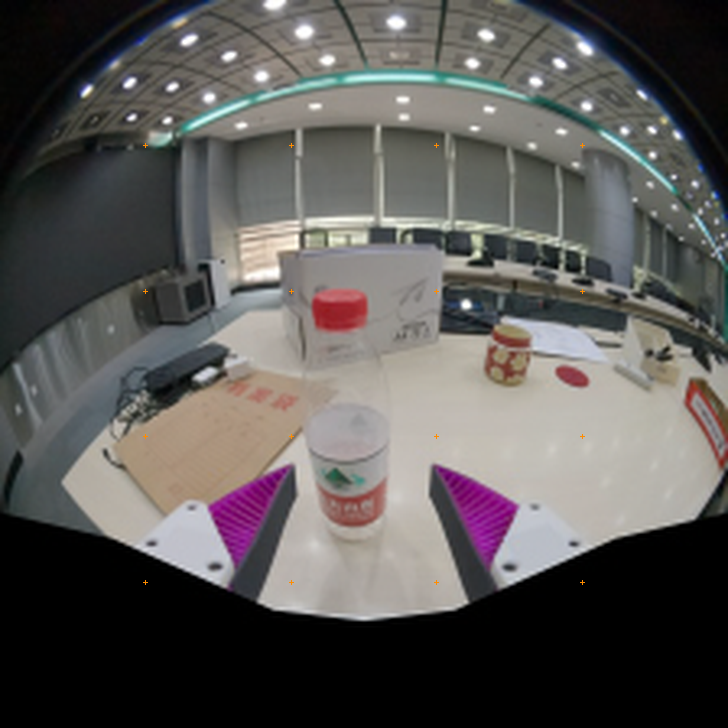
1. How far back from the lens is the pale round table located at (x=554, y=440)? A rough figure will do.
34 centimetres
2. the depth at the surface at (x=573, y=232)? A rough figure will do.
459 centimetres
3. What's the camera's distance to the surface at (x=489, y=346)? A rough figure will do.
50 centimetres
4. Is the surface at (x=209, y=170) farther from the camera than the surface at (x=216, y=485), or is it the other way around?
the surface at (x=209, y=170)
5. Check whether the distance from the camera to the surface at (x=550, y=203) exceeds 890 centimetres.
no
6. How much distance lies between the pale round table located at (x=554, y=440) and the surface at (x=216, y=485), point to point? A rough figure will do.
47 centimetres
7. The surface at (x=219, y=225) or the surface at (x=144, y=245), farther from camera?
the surface at (x=219, y=225)
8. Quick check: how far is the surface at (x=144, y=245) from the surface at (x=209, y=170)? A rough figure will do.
160 centimetres
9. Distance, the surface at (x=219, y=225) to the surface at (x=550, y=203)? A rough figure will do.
651 centimetres
